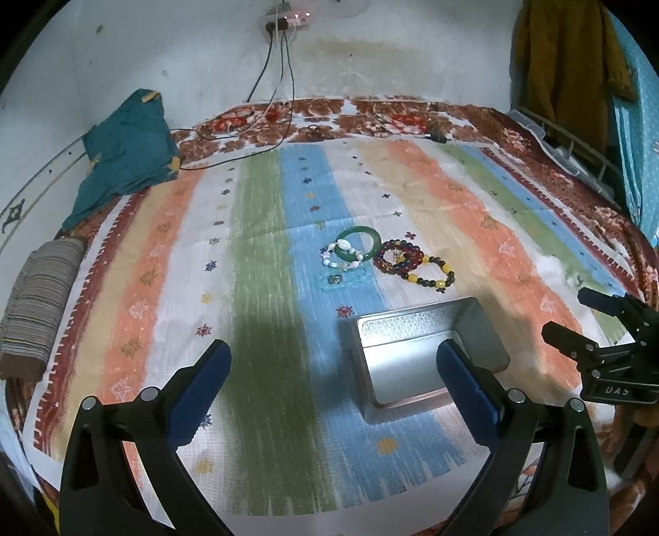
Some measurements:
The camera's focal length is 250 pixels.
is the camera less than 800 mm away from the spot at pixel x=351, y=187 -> yes
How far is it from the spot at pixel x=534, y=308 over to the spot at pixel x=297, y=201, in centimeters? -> approximately 47.4 cm
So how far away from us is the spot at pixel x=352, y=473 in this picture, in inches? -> approximately 7.1 in
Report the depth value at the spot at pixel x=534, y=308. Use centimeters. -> approximately 30.6 cm
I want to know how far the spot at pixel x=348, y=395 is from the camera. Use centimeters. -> approximately 24.3 cm
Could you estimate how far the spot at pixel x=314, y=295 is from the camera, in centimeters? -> approximately 33.6 cm
